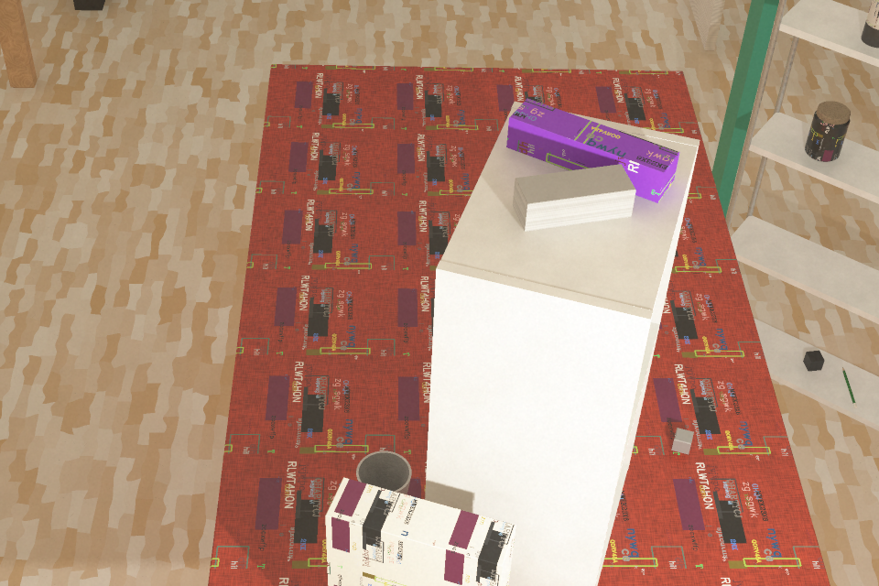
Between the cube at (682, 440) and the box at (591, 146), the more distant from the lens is the cube.
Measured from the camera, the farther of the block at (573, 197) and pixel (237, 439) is pixel (237, 439).
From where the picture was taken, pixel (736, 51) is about 4.28 m away.
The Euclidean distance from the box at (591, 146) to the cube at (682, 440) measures 0.62 m.
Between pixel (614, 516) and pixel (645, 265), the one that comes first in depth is pixel (645, 265).
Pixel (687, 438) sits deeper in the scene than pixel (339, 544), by 0.40 m.
